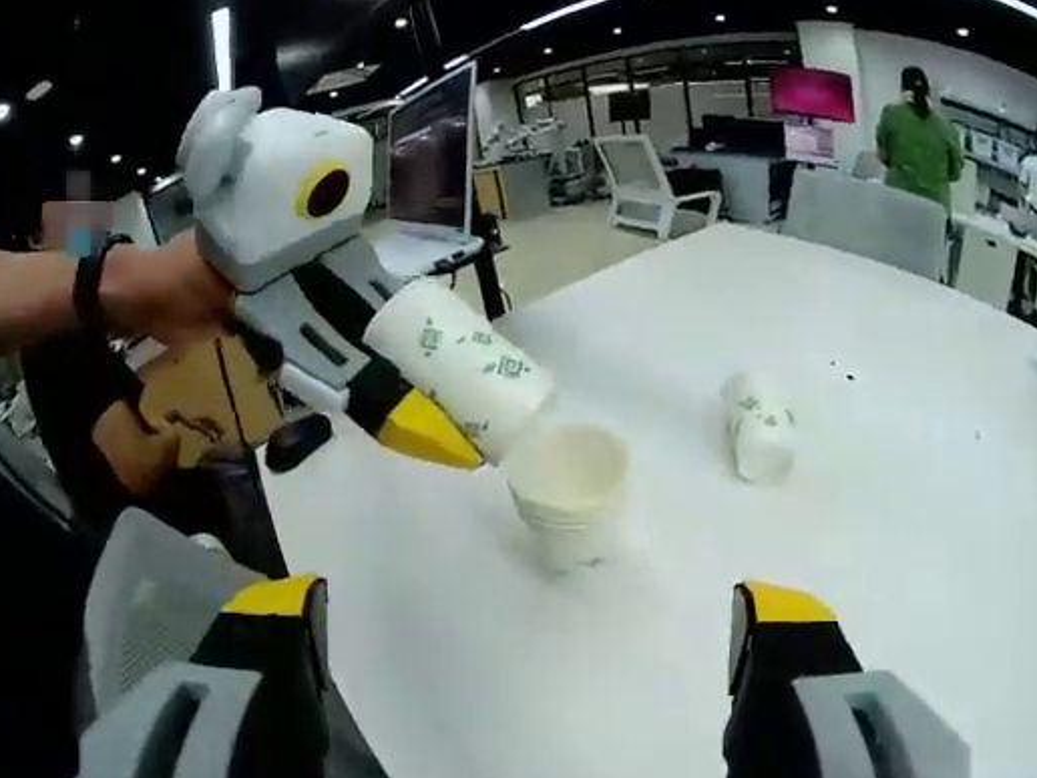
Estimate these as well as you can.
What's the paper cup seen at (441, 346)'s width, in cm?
The true width of the paper cup seen at (441, 346) is 4.2 cm.

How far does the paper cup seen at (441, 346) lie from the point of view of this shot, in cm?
Seen from the camera, the paper cup seen at (441, 346) lies at a depth of 18.8 cm.

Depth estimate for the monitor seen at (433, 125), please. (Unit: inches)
Measured from the camera, the monitor seen at (433, 125) is 20.5 in away.

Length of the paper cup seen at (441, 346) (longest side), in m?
The object referred to as the paper cup seen at (441, 346) is roughly 0.087 m long.

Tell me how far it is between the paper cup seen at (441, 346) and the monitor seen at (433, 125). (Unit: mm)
The distance of the paper cup seen at (441, 346) from the monitor seen at (433, 125) is about 493 mm.

